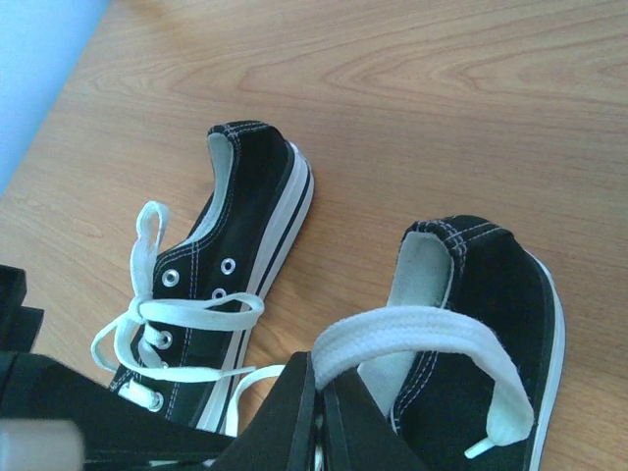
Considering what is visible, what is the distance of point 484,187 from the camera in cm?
19.1

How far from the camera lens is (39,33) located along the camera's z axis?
58.5 cm

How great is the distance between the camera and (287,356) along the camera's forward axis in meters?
0.217

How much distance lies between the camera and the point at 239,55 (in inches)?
13.74

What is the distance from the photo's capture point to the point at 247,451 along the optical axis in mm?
52

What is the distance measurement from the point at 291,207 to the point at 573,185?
14.2 centimetres

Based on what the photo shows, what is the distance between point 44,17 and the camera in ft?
1.917

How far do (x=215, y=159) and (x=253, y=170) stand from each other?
0.074 feet

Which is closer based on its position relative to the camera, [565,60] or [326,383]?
[326,383]

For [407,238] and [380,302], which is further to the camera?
[380,302]

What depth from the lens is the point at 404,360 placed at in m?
0.138

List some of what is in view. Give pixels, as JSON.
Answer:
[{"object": "wide strand", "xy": [417, 337]}]

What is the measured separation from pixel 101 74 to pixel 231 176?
0.428 m

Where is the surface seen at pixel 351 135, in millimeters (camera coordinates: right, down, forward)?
(24, -64, 248)

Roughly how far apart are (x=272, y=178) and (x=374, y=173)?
6.0 cm

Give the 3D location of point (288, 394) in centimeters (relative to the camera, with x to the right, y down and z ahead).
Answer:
(-0.5, 2.9, 6.8)

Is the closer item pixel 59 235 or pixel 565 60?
pixel 565 60

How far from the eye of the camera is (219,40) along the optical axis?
37.8cm
